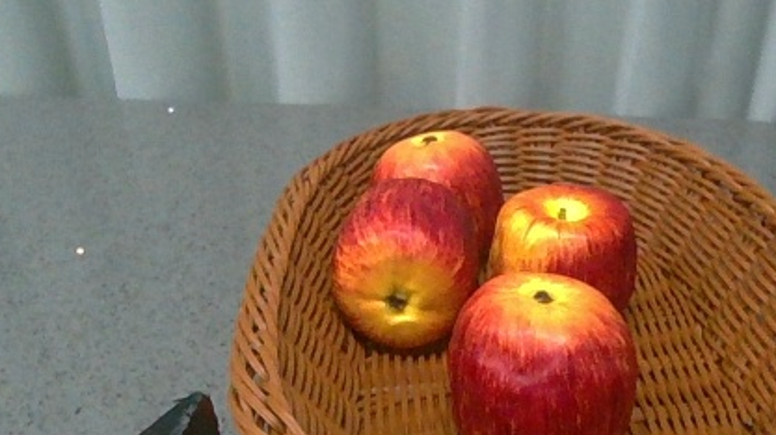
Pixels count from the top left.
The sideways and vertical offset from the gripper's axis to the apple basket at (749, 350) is 12.0 cm to the right and 12.8 cm down.
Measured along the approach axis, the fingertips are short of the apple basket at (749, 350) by 17.7 cm.
